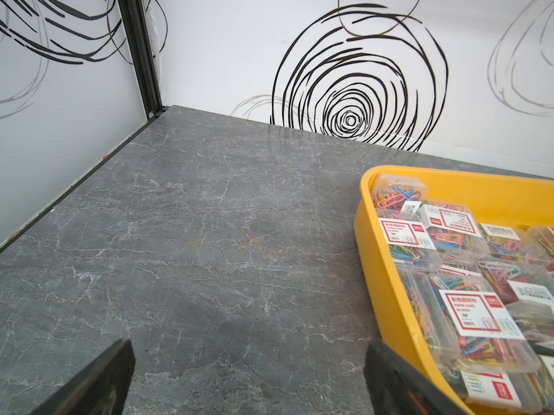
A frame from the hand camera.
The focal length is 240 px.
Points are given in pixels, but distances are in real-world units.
Input: Determine the distance from point (531, 316) to point (288, 41). No need to be exact. Don't use digits.
Output: forty-eight centimetres
Input: Depth reading at point (93, 353)? No need to be exact. Don't use digits.
Output: nineteen centimetres
Input: Let me know the depth of point (396, 48). No need to be exact. Don't use digits.
Output: forty-four centimetres
Input: What's the depth to point (288, 41)? No need to be exact. Don't use digits.
Output: forty-six centimetres
Input: How far off is point (363, 166) from whoever took this picture? No need to be exact. Don't use digits.
Output: forty-four centimetres
Input: What's the distance to point (306, 11) from the camera position? No need to be exact. Don't use digits.
Output: forty-three centimetres
Input: How far does point (93, 353) sit from point (396, 48)? No need to be exact. Don't use digits.
Output: fifty-seven centimetres
Input: Point (64, 128) is further than point (531, 316) by how much? No need to be exact. Don't use digits.
Output: thirteen centimetres
